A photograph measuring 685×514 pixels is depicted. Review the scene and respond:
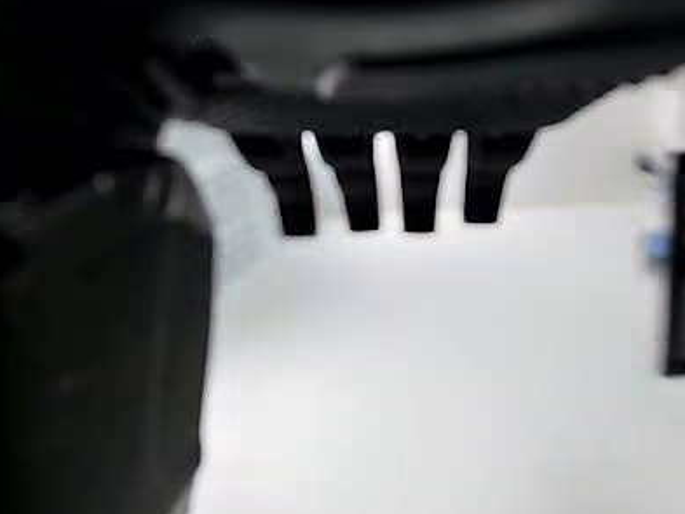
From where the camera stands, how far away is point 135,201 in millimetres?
67

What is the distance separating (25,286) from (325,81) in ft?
0.126

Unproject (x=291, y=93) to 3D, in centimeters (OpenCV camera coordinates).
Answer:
(-0.6, -2.1, 6.7)

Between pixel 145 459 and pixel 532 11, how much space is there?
0.075 meters

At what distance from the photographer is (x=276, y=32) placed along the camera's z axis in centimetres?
5.5

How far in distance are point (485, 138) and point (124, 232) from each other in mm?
67

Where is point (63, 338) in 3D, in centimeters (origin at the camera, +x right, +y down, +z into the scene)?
(-3.0, 0.9, 6.2)

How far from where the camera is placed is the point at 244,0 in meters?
0.052

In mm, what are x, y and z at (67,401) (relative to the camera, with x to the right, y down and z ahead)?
(-31, 16, 64)

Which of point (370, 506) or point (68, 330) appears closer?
point (68, 330)

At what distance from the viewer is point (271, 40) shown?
56 millimetres

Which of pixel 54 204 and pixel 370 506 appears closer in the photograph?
pixel 54 204

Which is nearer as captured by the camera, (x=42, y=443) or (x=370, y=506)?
(x=42, y=443)

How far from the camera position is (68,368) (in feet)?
0.208

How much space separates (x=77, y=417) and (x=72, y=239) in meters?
0.021

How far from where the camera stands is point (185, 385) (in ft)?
0.270

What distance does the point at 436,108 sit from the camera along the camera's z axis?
0.070 meters

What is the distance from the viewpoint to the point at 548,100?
0.066 meters

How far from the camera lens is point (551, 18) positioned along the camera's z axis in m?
0.051

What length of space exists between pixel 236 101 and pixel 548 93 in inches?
1.59
